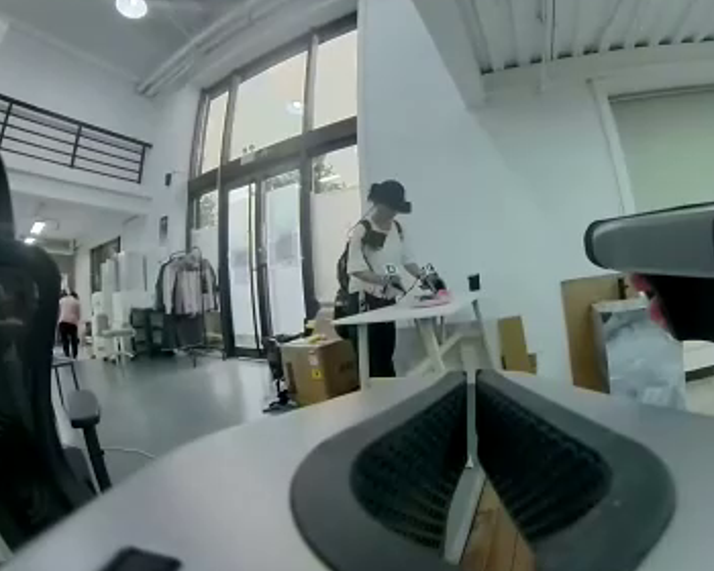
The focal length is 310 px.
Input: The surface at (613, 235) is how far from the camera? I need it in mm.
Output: approx. 100 mm
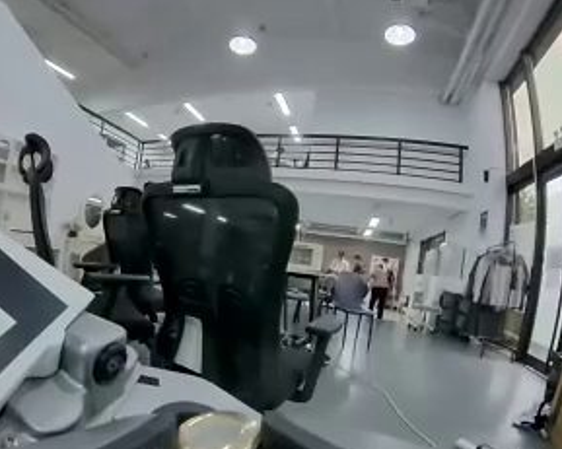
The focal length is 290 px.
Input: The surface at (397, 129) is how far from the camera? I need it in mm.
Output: approx. 6255 mm
